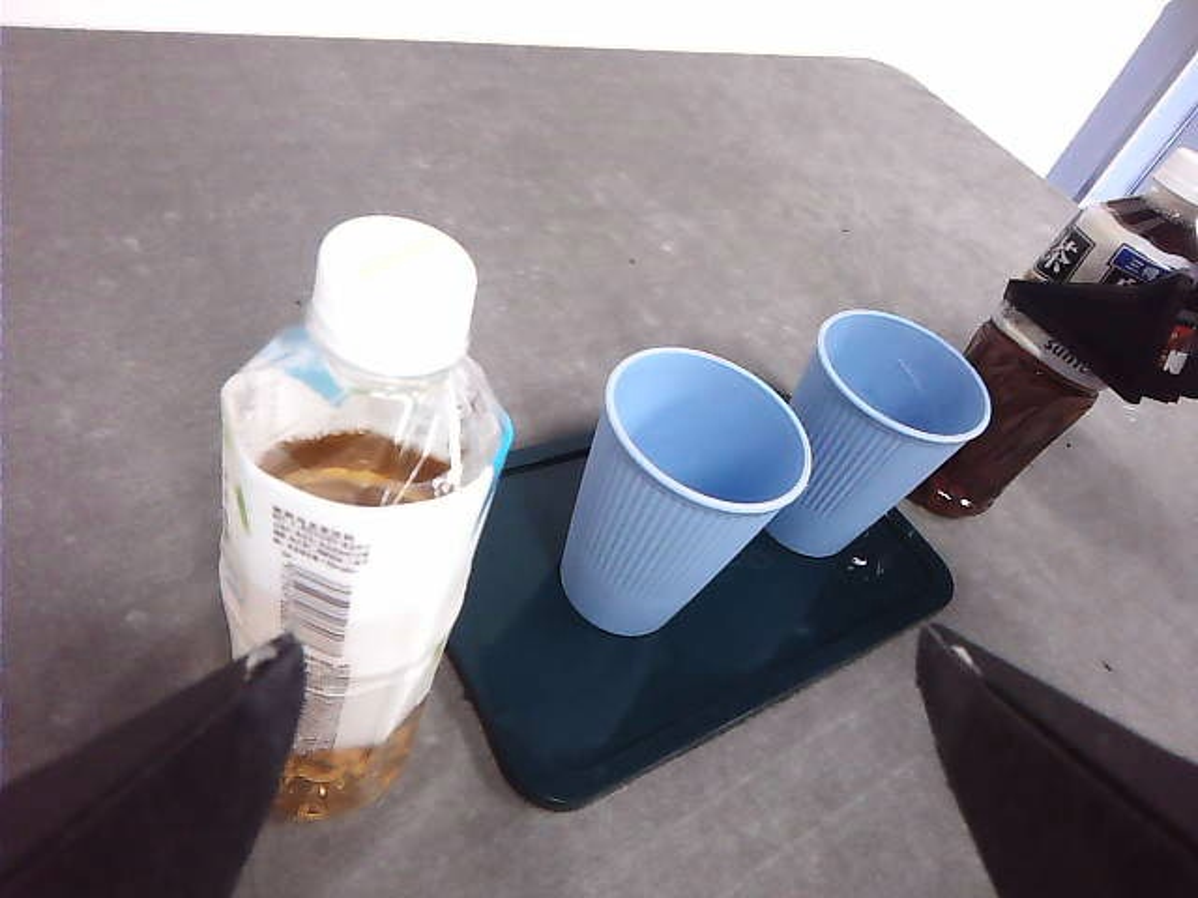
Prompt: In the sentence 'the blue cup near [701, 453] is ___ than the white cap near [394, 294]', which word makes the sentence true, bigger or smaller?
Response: bigger

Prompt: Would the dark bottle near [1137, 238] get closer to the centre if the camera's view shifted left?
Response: no

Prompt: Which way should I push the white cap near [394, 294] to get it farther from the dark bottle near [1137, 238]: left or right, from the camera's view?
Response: left

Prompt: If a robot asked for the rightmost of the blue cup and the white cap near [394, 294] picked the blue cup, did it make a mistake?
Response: no

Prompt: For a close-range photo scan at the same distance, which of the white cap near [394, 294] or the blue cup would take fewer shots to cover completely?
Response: the white cap

